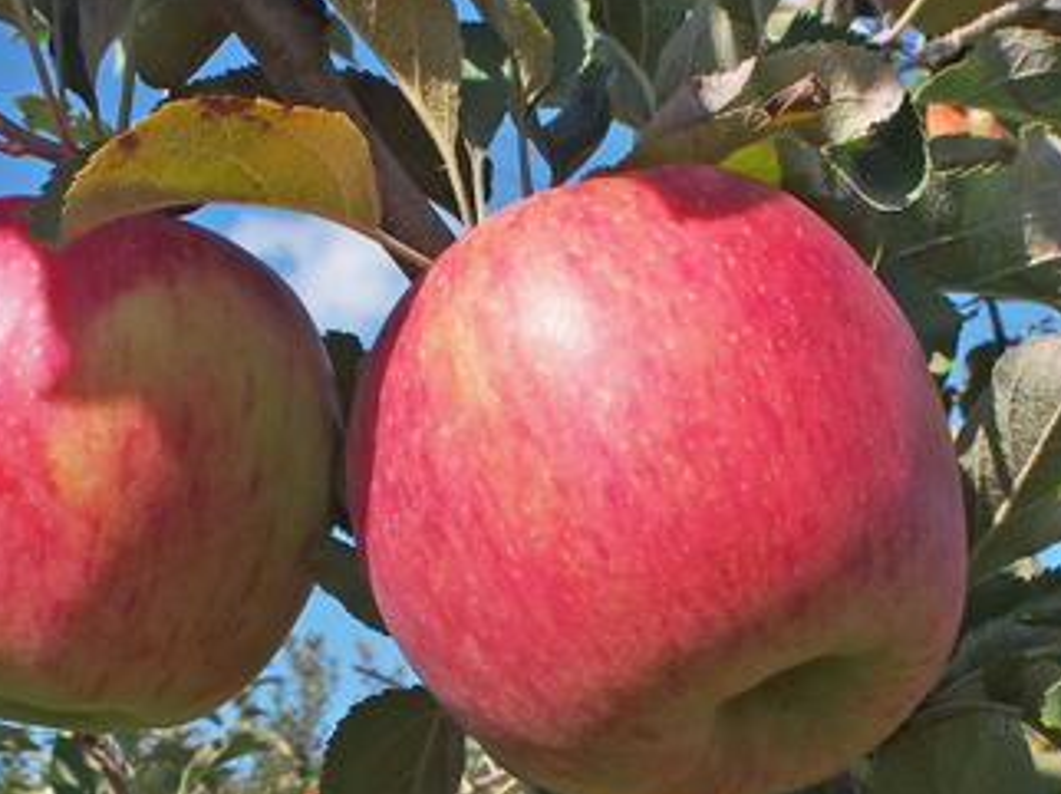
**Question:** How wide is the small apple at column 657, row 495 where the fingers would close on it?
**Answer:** 87 mm.

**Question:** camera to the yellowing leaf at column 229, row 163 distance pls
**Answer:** 295 mm.

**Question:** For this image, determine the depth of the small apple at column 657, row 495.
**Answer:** 278 mm.

